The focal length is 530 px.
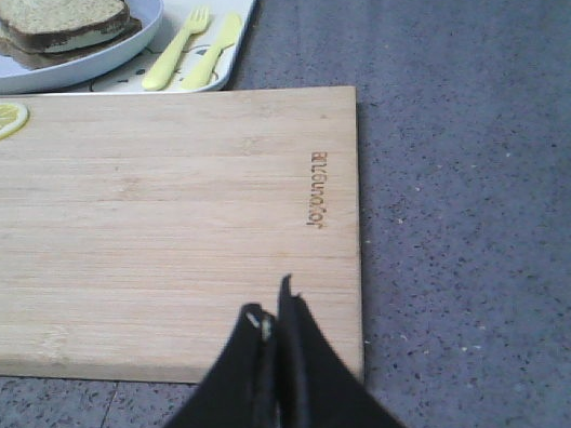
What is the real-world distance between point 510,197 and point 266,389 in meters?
0.280

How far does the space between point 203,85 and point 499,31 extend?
0.268 meters

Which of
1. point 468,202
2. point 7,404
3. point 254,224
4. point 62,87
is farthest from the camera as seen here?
point 62,87

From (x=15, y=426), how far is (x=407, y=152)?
27.4 centimetres

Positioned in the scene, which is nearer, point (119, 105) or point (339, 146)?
point (339, 146)

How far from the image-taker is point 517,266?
0.935ft

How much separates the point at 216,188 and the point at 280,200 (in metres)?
0.042

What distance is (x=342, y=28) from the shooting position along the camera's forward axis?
20.46 inches

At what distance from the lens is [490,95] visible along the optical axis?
16.01 inches

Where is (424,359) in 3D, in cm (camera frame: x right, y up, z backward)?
(6.3, -6.6, -24.9)

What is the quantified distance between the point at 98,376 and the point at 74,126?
0.213 m

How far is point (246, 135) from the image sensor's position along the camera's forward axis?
36.6cm

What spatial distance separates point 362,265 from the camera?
0.961ft

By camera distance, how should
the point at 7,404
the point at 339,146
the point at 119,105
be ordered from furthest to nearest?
the point at 119,105, the point at 339,146, the point at 7,404

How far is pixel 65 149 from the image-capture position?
1.219ft

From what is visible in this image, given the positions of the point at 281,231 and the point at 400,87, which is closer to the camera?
the point at 281,231

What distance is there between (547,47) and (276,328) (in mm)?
448

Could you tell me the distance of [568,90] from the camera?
403 millimetres

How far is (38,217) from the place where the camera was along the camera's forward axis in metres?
0.319

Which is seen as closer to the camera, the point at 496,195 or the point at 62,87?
the point at 496,195

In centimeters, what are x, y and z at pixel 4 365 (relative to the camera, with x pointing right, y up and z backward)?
(-13.3, -7.2, -25.3)

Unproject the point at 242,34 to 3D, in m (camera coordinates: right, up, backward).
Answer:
(-0.041, 0.171, -0.501)

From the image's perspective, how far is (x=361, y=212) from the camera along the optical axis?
1.062 feet
